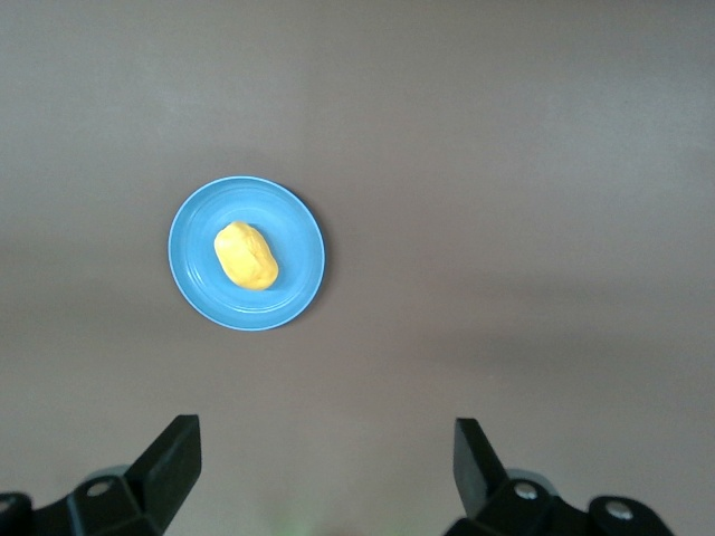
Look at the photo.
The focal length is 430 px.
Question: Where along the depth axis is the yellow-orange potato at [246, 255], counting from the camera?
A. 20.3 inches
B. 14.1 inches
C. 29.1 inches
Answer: A. 20.3 inches

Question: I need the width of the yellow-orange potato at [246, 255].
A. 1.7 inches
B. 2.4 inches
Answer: B. 2.4 inches

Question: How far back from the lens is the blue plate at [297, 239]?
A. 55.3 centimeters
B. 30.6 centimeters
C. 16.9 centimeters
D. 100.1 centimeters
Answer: A. 55.3 centimeters

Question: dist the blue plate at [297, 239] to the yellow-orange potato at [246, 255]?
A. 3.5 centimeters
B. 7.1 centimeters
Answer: B. 7.1 centimeters

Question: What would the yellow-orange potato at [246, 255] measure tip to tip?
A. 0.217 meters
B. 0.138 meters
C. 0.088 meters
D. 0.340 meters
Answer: C. 0.088 meters

